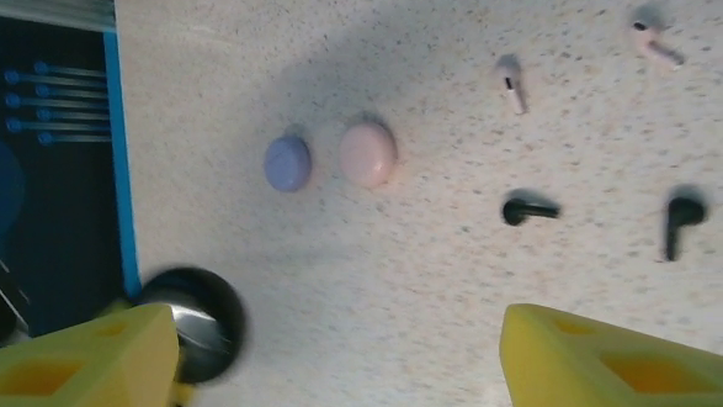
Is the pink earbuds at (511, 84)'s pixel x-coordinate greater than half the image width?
yes
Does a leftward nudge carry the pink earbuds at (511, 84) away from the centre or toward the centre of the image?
toward the centre
